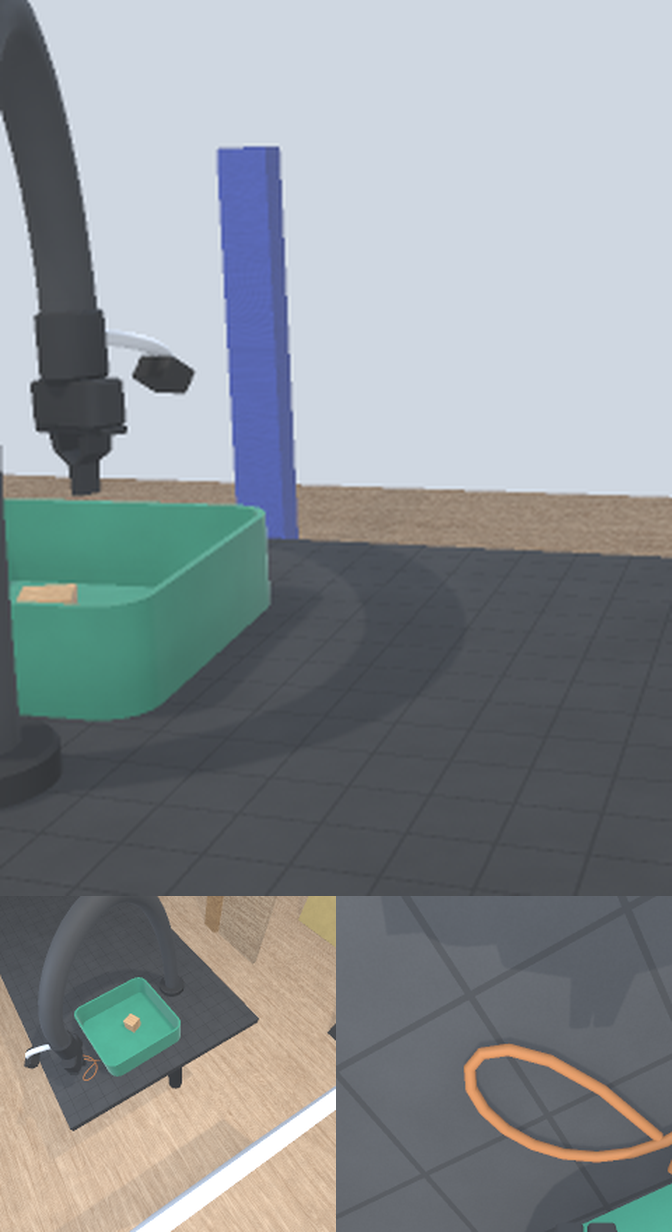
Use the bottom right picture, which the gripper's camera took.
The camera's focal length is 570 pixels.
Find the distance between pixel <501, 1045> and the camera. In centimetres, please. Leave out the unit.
15.8

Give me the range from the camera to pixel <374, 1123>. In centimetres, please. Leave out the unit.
17.2

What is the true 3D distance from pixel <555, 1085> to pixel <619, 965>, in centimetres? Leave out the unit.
3.9

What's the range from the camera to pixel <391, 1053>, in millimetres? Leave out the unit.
161

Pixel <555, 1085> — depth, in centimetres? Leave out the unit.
16.7

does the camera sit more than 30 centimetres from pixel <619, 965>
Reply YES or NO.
NO.

